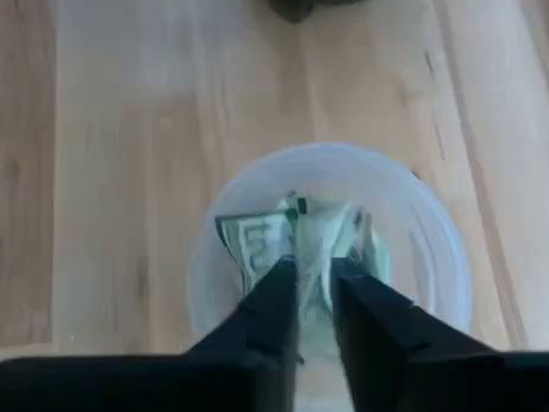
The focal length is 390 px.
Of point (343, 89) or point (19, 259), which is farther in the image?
point (343, 89)

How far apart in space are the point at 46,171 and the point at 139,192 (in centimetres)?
4.6

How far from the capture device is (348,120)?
21.6 centimetres

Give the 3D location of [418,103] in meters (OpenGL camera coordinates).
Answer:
(0.083, 0.059, -0.223)

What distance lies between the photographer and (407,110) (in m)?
0.22

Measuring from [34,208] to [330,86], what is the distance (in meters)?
0.17

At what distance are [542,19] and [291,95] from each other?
0.585 ft

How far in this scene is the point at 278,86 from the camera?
21.5 centimetres

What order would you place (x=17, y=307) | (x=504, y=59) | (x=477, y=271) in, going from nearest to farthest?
(x=17, y=307), (x=477, y=271), (x=504, y=59)

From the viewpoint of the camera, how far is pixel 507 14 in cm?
24.5

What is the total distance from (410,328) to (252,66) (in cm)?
18.3

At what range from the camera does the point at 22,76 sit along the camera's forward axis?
19.8 centimetres

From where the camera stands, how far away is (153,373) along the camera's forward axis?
35 mm

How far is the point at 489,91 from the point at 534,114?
3.0 centimetres

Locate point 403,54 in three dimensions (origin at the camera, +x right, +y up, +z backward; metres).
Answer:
(0.077, 0.090, -0.230)

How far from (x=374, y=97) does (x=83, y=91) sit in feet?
0.52

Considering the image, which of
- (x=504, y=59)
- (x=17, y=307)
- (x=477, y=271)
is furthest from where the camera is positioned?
(x=504, y=59)

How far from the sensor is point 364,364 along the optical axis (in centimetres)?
7.6

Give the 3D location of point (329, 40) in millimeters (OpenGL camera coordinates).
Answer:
(32, 97, -226)

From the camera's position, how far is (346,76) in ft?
0.73

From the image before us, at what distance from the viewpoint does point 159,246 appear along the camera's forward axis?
188 millimetres

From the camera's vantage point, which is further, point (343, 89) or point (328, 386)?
point (343, 89)
